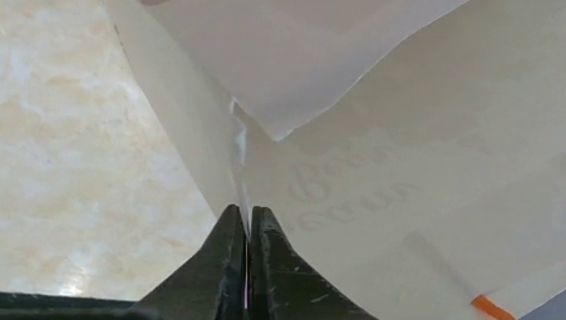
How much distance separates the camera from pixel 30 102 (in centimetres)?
34.6

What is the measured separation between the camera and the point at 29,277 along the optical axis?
412 millimetres

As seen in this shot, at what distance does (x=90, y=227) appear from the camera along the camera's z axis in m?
0.414

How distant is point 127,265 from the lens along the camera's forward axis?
44.7cm

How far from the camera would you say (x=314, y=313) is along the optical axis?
0.079m

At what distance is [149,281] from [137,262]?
0.086 feet

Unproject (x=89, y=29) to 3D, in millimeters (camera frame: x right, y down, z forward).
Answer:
(-125, -84, 339)

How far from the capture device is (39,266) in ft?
1.347

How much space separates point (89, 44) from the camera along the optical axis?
0.344m

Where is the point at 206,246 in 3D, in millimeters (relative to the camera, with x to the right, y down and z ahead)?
(-16, 18, 111)

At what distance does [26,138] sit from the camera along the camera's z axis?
356 mm

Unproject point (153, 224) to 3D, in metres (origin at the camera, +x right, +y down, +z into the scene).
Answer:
(-0.106, 0.052, 0.439)

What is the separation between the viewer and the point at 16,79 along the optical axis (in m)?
0.334
